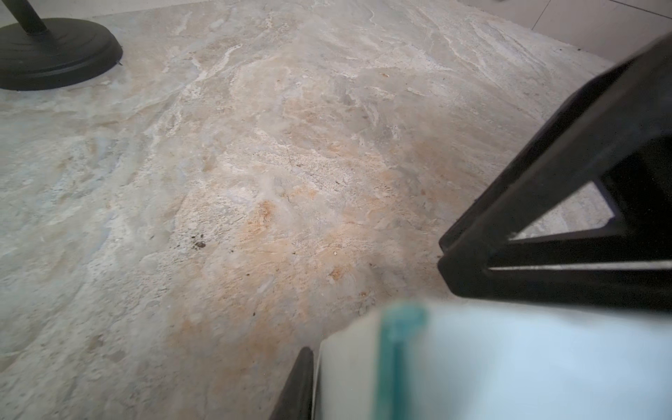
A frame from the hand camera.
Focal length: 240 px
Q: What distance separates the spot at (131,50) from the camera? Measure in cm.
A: Around 26.8cm
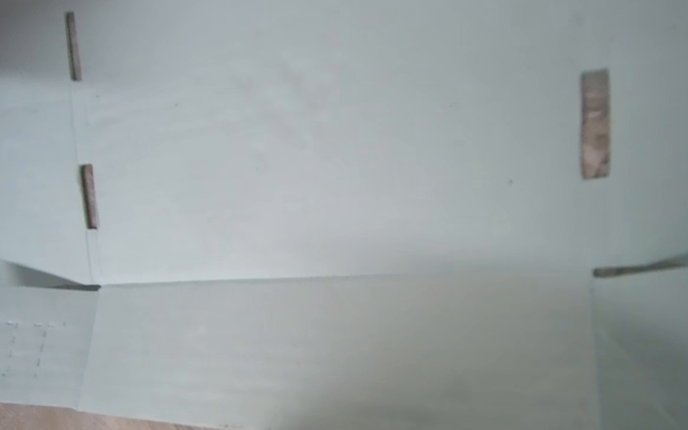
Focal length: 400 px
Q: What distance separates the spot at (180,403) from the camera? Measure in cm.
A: Around 11.2cm
